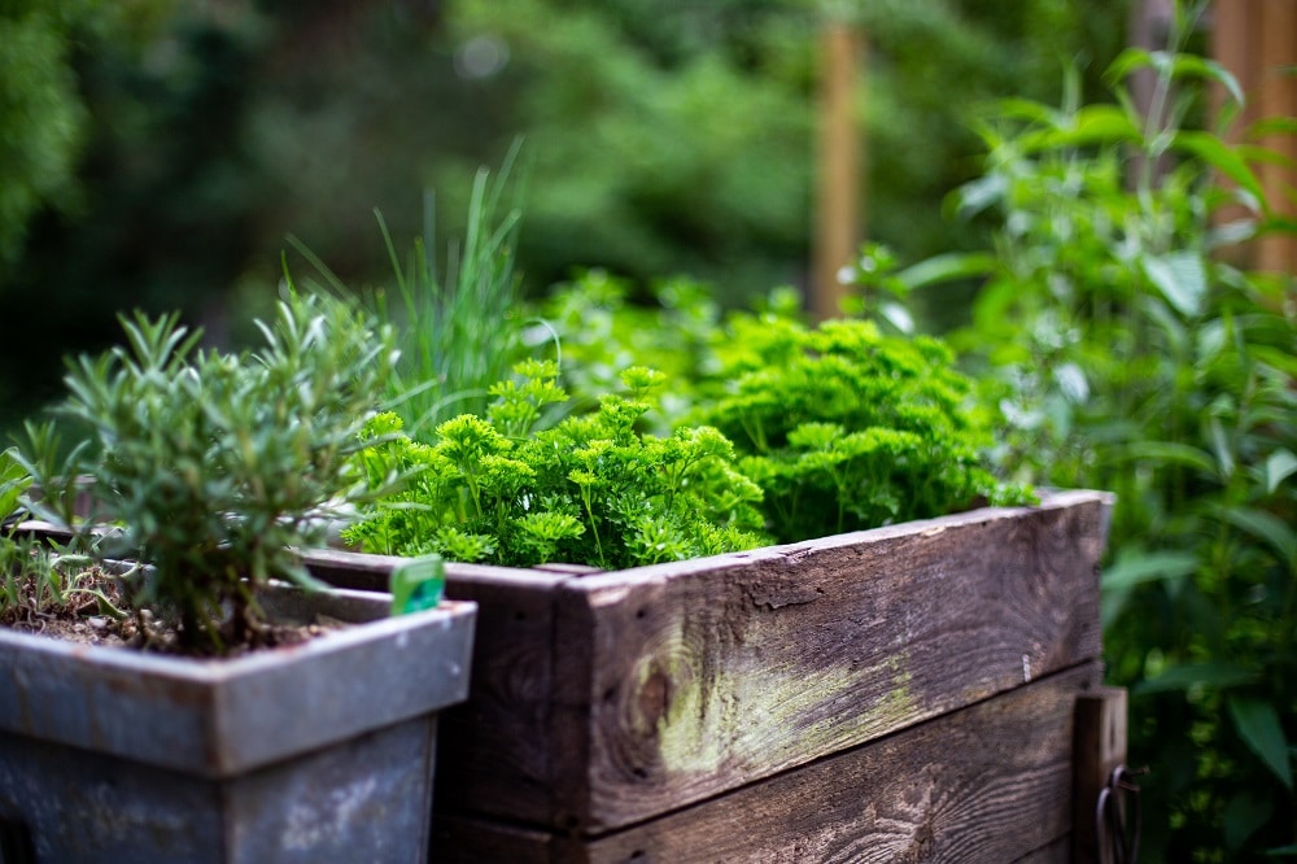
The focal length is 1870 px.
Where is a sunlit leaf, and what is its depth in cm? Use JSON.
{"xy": [947, 269], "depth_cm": 216.5}
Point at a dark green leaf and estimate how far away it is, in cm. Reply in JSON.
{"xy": [1196, 677], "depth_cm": 181.1}
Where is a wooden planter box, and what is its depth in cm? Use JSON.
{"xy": [791, 699], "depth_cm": 138.3}
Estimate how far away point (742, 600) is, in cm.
133.6
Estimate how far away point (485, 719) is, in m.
1.27
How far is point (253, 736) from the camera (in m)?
1.11
